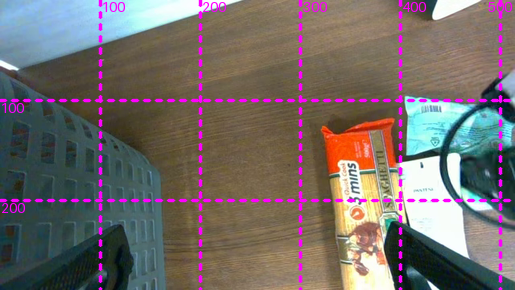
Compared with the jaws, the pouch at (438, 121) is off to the right.
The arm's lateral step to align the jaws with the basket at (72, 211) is 15.5 centimetres to the left.
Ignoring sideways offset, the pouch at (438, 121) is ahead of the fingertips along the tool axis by 23.5 centimetres.
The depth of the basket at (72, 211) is 21.7 centimetres.
